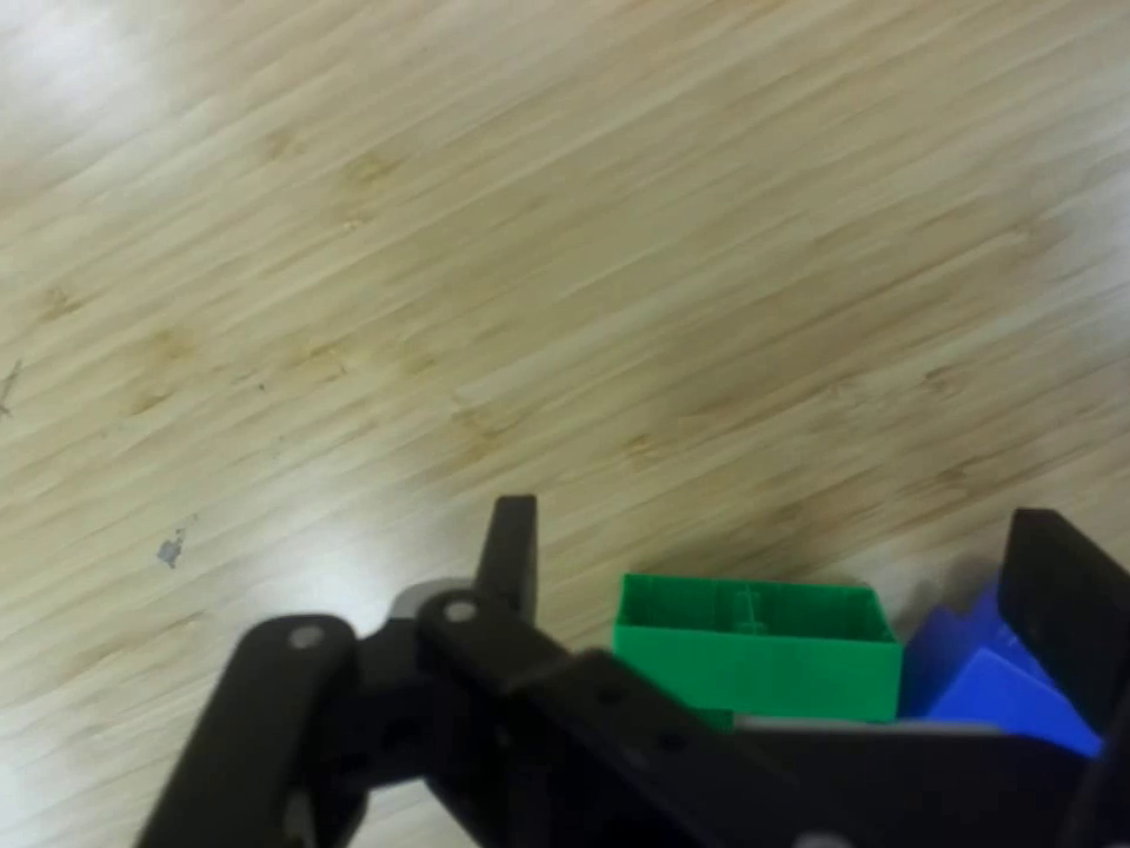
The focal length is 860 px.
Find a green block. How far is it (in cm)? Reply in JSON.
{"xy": [759, 649], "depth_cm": 17.7}
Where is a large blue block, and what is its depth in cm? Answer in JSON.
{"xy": [975, 678], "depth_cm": 18.0}
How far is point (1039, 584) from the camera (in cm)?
14.8
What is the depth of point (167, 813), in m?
0.08
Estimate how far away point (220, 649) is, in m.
0.22
